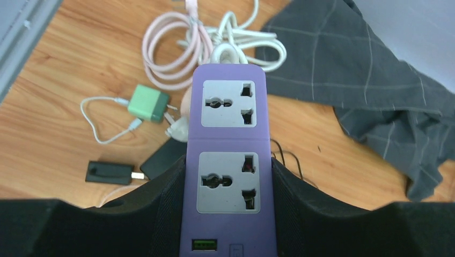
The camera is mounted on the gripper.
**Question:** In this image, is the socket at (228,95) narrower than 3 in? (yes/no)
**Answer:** Yes.

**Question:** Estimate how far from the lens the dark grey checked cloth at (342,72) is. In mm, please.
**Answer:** ~406 mm.

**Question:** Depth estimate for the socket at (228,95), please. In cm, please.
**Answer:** ~14.3 cm.

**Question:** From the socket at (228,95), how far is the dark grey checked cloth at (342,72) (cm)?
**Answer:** ~33.8 cm.

